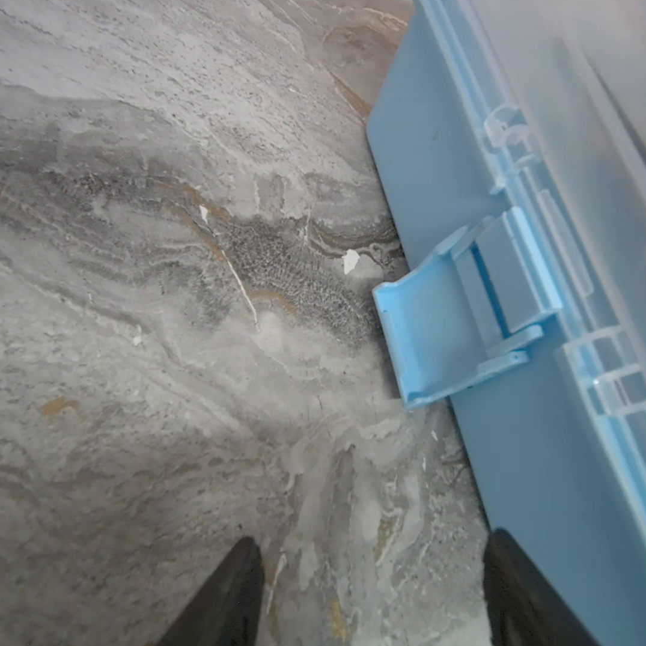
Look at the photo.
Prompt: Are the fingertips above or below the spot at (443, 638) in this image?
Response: Above.

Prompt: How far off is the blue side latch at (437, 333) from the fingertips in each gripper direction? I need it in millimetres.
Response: Right: 27 mm, up: 16 mm, forward: 75 mm.

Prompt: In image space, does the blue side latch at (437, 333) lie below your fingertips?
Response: No.

